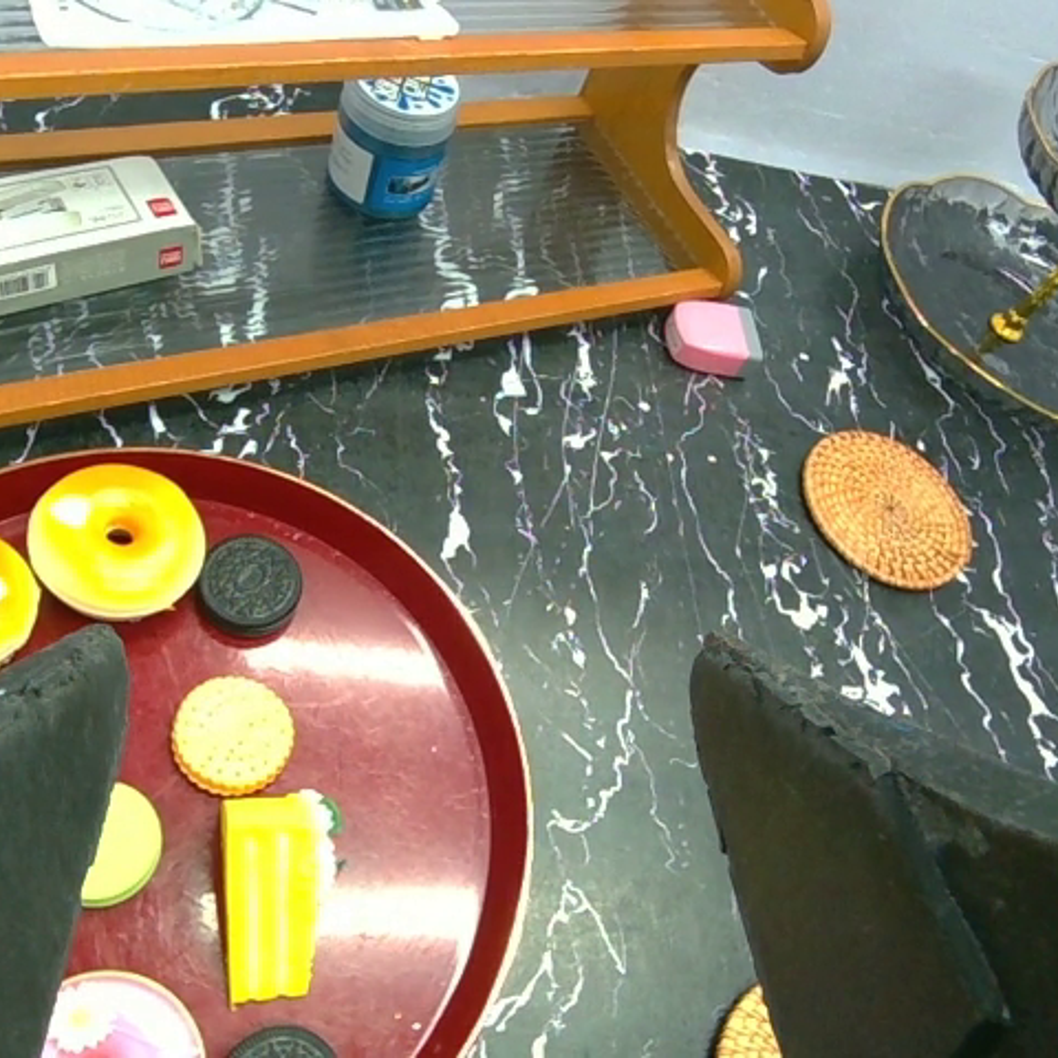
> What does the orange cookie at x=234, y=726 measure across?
47 millimeters
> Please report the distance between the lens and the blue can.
501 millimeters
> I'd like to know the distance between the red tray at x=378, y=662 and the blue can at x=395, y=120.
287 millimeters
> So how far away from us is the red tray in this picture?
424 millimeters
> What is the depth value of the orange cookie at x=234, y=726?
382 millimeters
